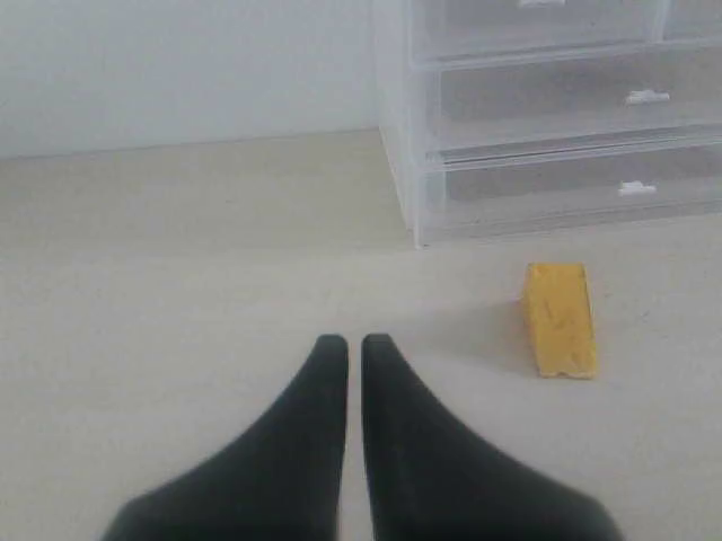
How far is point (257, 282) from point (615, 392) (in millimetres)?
270

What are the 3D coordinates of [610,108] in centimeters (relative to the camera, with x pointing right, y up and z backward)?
(18.9, 10.3, -42.1)

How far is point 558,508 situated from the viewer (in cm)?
5.6

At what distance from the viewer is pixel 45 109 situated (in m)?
0.644

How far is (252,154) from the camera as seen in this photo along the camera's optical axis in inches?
25.69

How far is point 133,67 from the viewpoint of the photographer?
2.016 feet

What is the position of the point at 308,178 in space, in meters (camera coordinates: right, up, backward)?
(-0.055, 0.072, -0.596)

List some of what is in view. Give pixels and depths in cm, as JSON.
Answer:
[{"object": "yellow sponge", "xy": [558, 319], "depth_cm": 35.1}]

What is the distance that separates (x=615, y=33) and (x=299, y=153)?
0.359 metres

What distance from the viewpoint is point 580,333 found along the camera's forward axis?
0.347 metres

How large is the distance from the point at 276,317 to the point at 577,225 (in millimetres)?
266

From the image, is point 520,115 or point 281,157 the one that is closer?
point 520,115

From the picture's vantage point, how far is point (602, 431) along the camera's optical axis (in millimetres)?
319

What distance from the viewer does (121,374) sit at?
37.9 centimetres

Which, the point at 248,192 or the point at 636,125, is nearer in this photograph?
the point at 636,125

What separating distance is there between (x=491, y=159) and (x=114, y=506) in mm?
344

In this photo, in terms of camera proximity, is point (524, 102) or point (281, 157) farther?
point (281, 157)

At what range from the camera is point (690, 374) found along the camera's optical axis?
34.9cm
